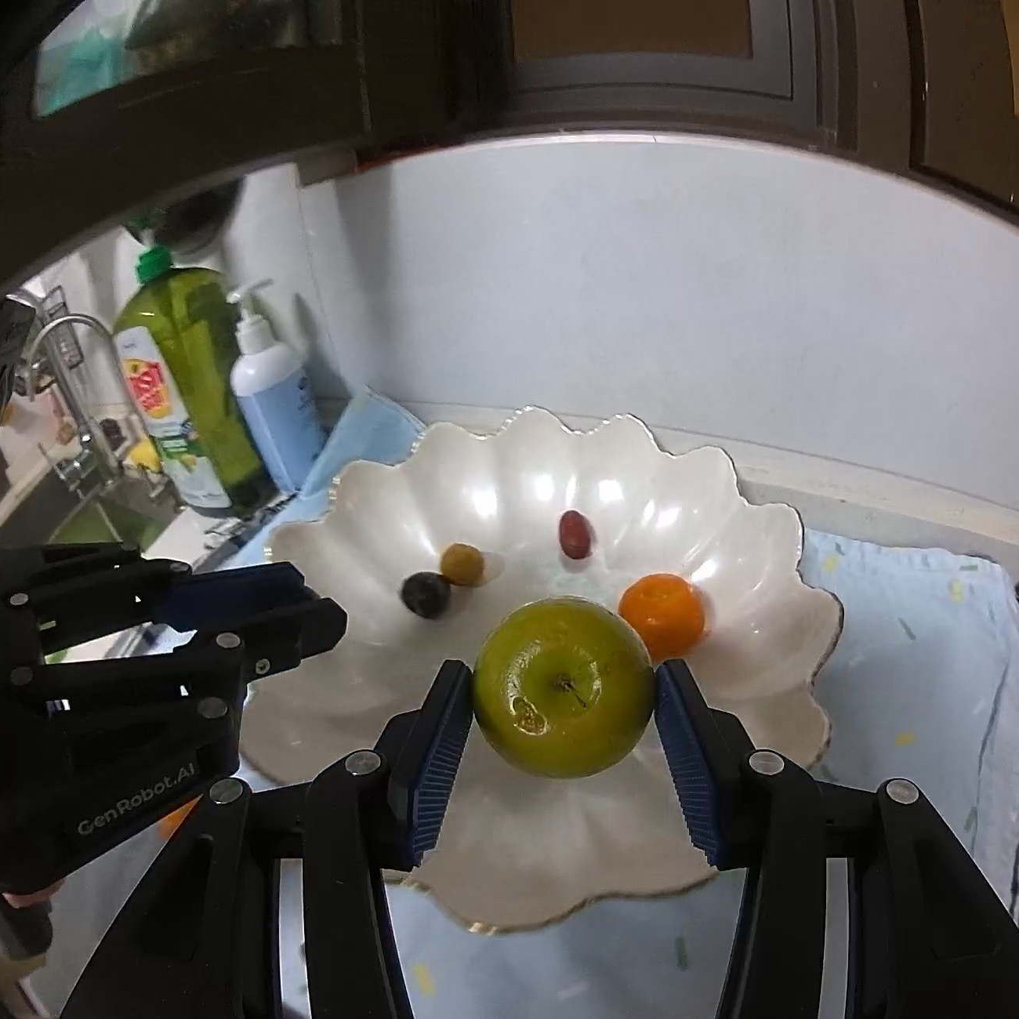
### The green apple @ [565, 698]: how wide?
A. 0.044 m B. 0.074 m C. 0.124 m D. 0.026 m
A

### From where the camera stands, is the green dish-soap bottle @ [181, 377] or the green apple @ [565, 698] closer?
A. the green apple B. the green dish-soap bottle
A

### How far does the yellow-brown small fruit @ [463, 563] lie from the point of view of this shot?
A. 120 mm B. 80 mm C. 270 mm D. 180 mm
C

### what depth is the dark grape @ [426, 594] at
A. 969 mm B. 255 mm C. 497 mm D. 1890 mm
B

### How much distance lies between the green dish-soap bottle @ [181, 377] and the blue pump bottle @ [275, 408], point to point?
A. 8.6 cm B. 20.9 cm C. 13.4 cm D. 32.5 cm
A

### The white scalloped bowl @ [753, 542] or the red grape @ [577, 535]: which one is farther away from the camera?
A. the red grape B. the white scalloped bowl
A

